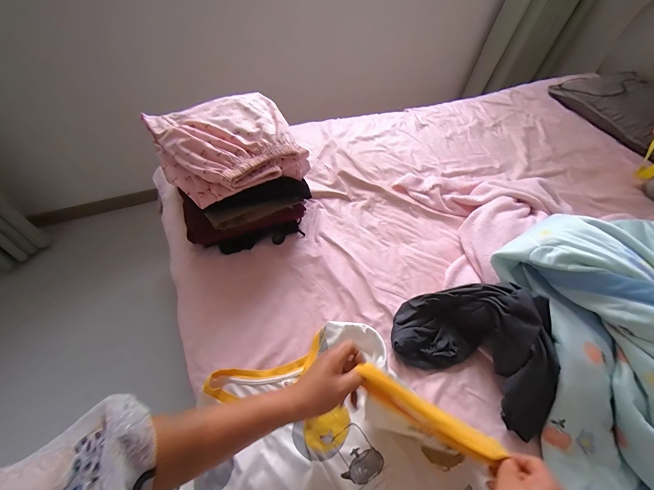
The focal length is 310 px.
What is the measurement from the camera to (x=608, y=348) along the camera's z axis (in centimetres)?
48.9

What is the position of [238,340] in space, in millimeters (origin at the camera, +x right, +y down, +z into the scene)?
(-161, 174, 555)

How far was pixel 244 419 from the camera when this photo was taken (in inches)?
14.28

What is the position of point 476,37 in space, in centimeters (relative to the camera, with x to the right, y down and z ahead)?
(73.4, -101.8, 151.9)

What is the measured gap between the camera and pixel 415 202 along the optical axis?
79.7 centimetres

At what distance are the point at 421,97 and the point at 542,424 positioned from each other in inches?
68.57

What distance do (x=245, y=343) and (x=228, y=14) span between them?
894mm

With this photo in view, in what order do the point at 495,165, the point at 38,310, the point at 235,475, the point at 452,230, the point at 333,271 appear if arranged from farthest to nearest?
the point at 38,310 > the point at 495,165 > the point at 452,230 > the point at 333,271 > the point at 235,475

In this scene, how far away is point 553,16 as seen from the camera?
144.2 cm

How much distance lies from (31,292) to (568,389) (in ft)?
5.426

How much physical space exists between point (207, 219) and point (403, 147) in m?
0.625

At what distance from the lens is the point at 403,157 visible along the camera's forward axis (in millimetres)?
907

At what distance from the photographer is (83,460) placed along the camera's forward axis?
292mm

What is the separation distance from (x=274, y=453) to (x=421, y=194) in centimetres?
64.9

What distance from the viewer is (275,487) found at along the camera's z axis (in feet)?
1.405

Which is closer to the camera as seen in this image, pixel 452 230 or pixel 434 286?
pixel 434 286

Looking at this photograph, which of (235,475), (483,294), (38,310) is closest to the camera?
(235,475)

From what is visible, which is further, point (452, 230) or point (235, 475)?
point (452, 230)

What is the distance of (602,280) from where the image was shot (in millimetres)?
488

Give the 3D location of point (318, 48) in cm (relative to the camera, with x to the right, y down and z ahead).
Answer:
(-3.9, -85.6, 133.9)

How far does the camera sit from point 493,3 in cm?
138.6

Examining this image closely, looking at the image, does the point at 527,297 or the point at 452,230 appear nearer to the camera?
the point at 527,297

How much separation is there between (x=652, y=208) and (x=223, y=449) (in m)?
1.222
